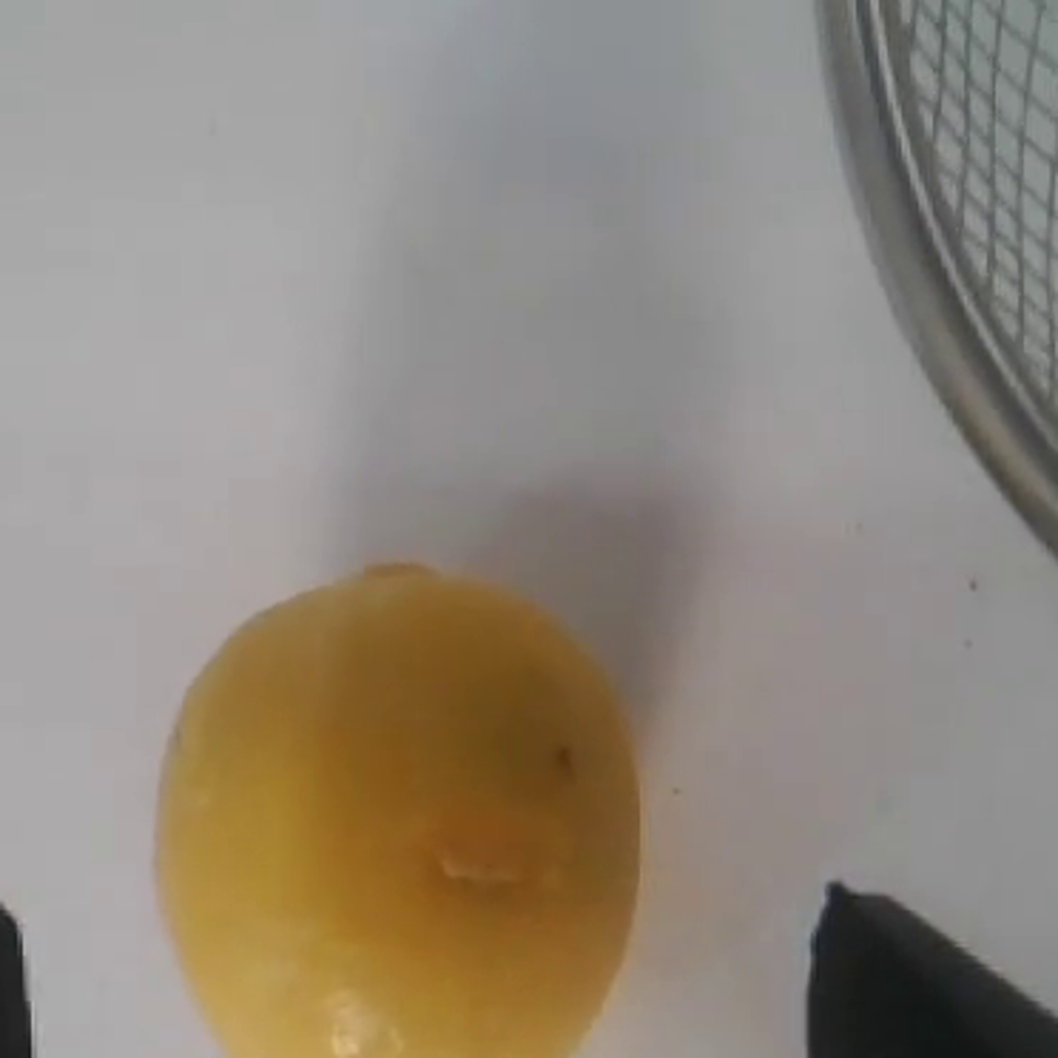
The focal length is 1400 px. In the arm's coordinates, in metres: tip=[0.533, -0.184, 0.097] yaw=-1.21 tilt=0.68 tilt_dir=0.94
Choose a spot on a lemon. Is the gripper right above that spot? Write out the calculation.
Lemon: at (402, 848)
Where the gripper would land: (551, 972)
Gap right in the picture ≈ -0.013 m
Gap up in the picture ≈ 0.013 m
Picture right, in the arm's axes = (cos(yaw), sin(yaw)) = (cos(-1.21), sin(-1.21)) = (0.353, -0.936)
Picture up, in the arm's axes = (-sin(yaw), cos(yaw)) = (0.936, 0.353)
Move = gap right · picture right + gap up · picture up = -0.013 · (0.353, -0.936) + 0.013 · (0.936, 0.353) = (0.008, 0.017) m
Goal = tip + move = (0.533, -0.184) + (0.008, 0.017) = (0.541, -0.167) m
Distance to move = √(0.008² + 0.017²) = 0.019 m
Lined up (within 0.02 m)? 0.019 < 0.02, so yes
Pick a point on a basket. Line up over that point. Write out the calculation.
Basket: at (1022, 470)
Where the gripper would land: (551, 972)
Gap right in the picture ≈ 0.049 m
Gap up in the picture ≈ 0.046 m
Picture right, in the arm's axes = (cos(yaw), sin(yaw)) = (cos(-1.21), sin(-1.21)) = (0.353, -0.936)
Picture up, in the arm's axes = (-sin(yaw), cos(yaw)) = (0.936, 0.353)
Move = gap right · picture right + gap up · picture up = 0.049 · (0.353, -0.936) + 0.046 · (0.936, 0.353) = (0.060, -0.030) m
Goal = tip + move = (0.533, -0.184) + (0.060, -0.030) = (0.593, -0.214) m
Distance to move = √(0.060² + (-0.030)²) = 0.067 m
Lined up before moving (within 0.02 m)? 0.067 ≥ 0.02, so no
